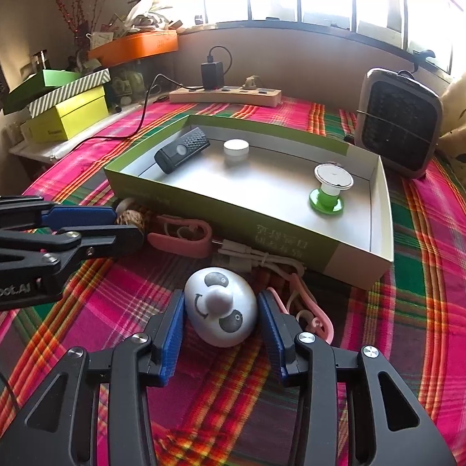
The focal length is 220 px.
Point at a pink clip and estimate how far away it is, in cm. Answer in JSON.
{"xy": [179, 245], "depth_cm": 14.6}
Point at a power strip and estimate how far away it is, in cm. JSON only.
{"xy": [264, 98], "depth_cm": 36.7}
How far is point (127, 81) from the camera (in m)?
0.472
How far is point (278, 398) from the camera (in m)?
0.092
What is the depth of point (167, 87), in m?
0.563
